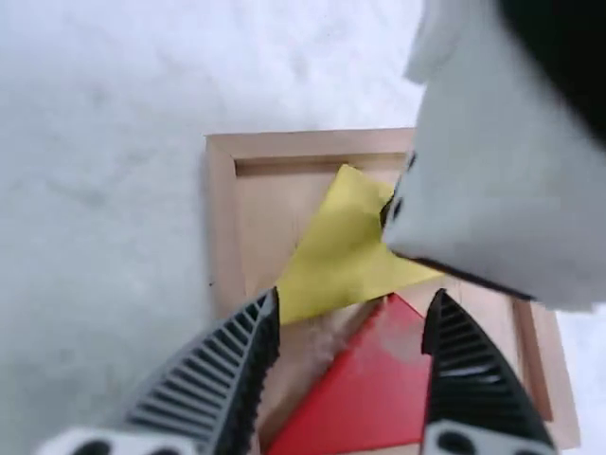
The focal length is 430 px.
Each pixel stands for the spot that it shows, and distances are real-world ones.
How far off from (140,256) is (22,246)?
1.51 inches

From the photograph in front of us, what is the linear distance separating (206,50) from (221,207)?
0.07m

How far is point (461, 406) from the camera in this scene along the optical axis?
86mm

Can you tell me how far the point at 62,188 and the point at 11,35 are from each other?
0.212 ft

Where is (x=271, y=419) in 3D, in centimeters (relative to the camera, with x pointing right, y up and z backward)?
(-1.1, -6.4, -14.4)

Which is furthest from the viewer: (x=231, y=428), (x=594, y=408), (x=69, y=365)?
(x=594, y=408)

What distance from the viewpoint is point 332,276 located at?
0.16 m

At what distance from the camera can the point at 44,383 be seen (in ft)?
0.45

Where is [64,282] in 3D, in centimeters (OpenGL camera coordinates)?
(-8.0, -1.8, -14.4)

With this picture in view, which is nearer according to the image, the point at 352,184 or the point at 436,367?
the point at 436,367

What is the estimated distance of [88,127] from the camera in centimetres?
15.7

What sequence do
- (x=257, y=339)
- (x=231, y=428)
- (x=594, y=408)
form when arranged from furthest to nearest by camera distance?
(x=594, y=408), (x=257, y=339), (x=231, y=428)

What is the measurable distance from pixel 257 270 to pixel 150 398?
0.07m

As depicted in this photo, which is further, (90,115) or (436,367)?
(90,115)

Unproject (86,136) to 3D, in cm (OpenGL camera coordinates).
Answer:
(-7.9, 3.4, -15.6)

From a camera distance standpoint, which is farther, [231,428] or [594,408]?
[594,408]

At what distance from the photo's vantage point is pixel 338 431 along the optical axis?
0.14m

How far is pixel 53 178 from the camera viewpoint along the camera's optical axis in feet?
0.49

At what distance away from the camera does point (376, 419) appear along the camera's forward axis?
14.5 cm

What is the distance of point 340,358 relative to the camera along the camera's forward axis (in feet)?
0.49

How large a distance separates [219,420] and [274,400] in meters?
0.07

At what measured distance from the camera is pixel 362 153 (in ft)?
0.55

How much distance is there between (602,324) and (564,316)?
16 millimetres
